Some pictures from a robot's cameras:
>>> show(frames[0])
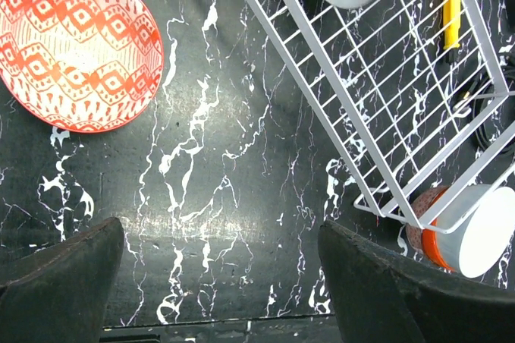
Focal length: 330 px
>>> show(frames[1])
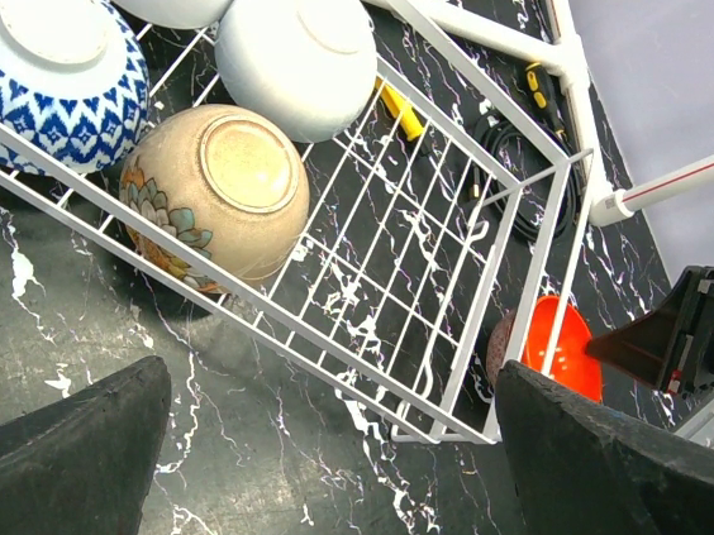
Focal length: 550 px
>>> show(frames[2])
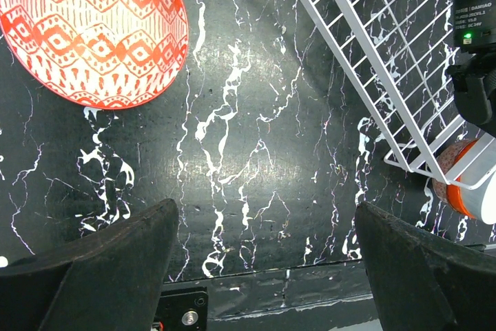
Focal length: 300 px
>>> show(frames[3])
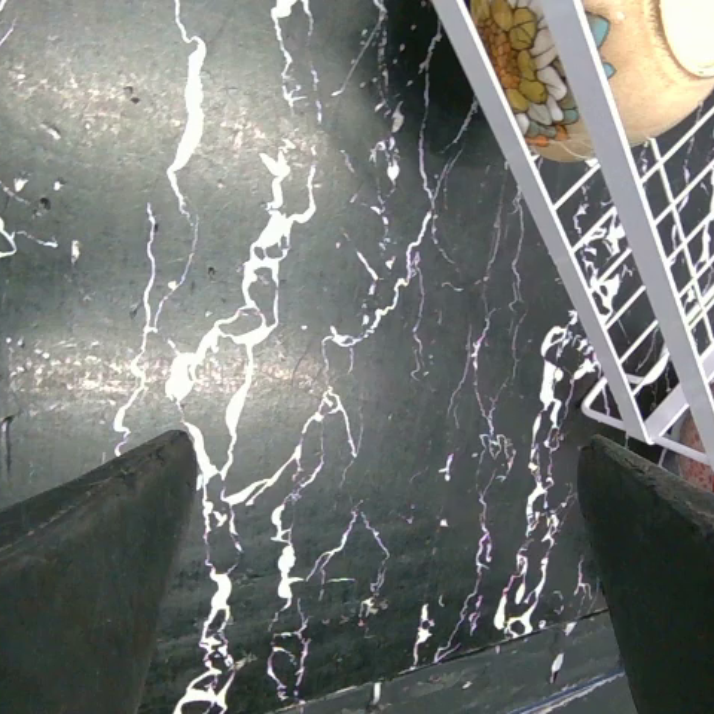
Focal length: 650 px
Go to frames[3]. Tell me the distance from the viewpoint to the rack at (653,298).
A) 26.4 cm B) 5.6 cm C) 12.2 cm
A)

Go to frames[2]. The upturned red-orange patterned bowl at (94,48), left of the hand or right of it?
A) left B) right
A)

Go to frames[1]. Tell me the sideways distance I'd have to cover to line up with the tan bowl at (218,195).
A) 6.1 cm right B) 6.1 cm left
B)

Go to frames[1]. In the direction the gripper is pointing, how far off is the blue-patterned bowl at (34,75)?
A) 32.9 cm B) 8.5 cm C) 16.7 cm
C)

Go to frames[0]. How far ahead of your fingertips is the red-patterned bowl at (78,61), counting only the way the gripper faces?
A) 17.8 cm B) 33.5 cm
A)

